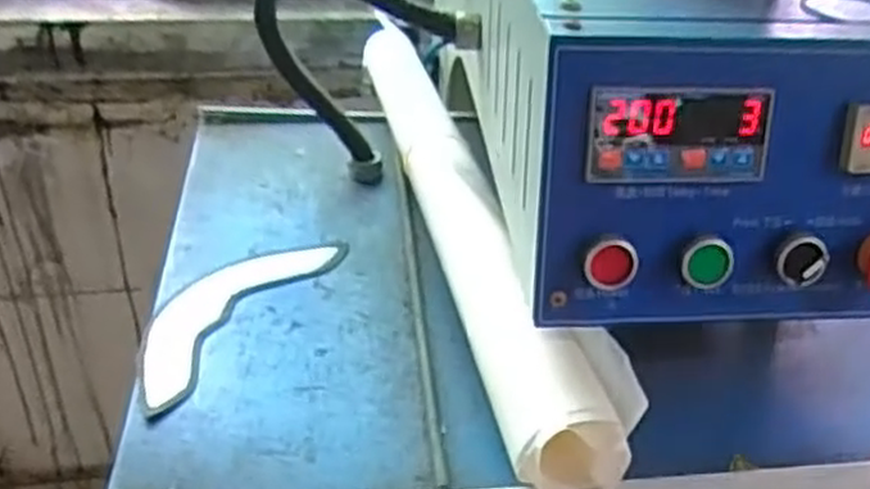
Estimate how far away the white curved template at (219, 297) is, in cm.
62.3
